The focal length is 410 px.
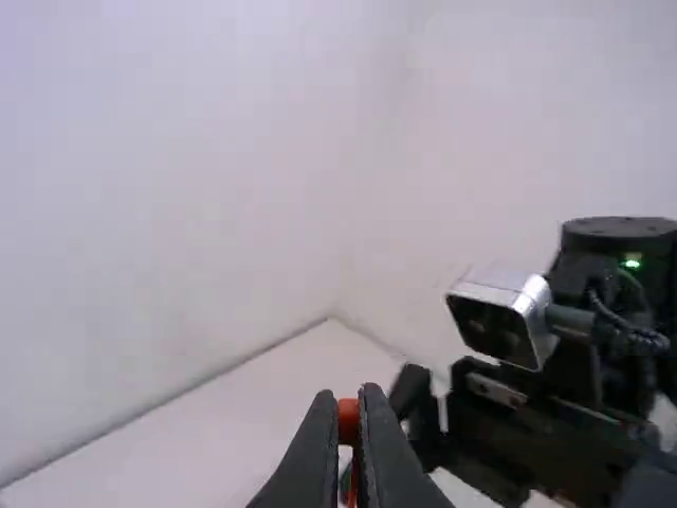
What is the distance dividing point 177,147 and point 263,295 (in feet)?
1.22

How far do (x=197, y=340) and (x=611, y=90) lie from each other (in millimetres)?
881

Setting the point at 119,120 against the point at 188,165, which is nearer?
the point at 119,120

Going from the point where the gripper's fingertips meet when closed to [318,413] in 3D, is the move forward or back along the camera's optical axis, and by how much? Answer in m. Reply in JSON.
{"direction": "back", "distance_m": 0.018}

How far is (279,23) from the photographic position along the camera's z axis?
1.923 ft

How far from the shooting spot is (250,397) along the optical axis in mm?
743

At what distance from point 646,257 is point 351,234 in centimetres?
85.0

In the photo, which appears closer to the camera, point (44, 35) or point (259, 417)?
point (44, 35)

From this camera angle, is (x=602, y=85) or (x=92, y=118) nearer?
(x=92, y=118)

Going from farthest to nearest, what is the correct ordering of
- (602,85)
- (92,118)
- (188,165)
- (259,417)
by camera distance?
(602,85), (259,417), (188,165), (92,118)

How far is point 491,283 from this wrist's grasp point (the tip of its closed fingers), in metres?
0.12

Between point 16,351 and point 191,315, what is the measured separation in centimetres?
24.7

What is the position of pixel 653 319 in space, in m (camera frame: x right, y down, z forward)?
(0.164, 0.033, 0.219)

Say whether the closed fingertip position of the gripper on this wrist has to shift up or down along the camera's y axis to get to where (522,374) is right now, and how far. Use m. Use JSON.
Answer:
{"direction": "down", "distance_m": 0.028}

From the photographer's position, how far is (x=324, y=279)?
3.331ft

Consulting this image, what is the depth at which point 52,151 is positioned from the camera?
1.311ft

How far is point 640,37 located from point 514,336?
83.0cm

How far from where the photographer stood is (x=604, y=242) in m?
0.22

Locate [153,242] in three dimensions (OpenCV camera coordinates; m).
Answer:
(-0.259, -0.020, 0.549)

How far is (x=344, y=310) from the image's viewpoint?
3.734 ft

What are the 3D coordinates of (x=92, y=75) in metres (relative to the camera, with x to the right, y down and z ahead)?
(-0.256, -0.183, 0.409)

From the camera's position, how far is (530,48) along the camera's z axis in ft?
2.70

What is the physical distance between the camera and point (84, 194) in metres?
0.44

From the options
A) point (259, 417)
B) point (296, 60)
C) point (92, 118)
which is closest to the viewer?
point (92, 118)

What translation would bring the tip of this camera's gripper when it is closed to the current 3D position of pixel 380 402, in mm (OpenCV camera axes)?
(6, -6, -13)

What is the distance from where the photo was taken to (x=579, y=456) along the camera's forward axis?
0.612 ft

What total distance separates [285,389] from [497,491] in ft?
2.03
